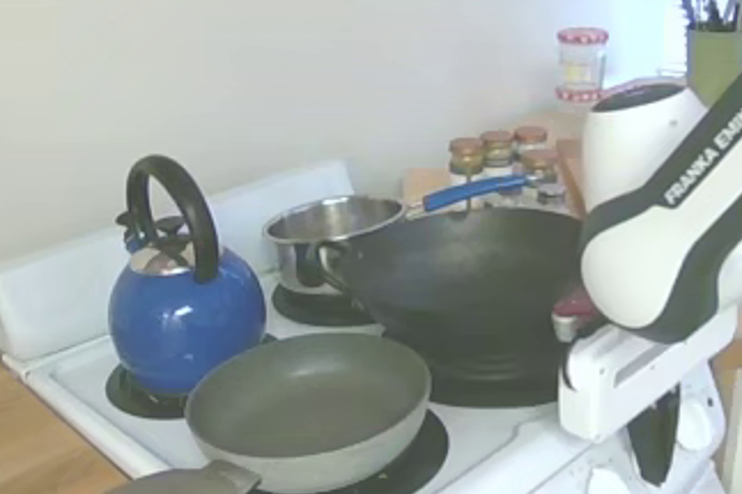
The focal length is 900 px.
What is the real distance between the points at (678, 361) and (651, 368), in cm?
3.7
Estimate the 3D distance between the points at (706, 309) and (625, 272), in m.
0.05
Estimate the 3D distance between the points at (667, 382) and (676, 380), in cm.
1.4
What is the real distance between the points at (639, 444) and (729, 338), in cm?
12.1
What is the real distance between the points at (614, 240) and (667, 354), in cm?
21.8
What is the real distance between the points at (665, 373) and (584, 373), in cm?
9.7
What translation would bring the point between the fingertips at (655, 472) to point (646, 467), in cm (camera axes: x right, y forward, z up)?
-1.0, -0.7, 0.6
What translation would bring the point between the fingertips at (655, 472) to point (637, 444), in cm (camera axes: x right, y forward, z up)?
-2.1, -1.5, 2.8
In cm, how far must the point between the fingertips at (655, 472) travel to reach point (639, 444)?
3.9
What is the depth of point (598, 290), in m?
0.58
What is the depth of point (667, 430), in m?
0.77
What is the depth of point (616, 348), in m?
0.69
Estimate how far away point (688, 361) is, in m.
0.75
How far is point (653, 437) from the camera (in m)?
0.76
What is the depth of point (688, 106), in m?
0.63
